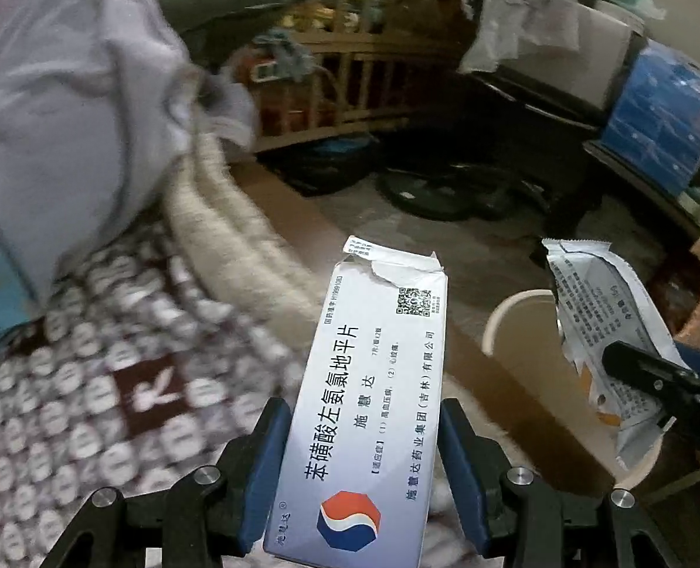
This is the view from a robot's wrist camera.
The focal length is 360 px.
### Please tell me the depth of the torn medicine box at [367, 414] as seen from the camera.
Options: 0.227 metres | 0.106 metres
0.106 metres

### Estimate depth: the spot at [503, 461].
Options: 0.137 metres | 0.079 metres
0.079 metres

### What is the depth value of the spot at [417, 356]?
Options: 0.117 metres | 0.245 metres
0.117 metres

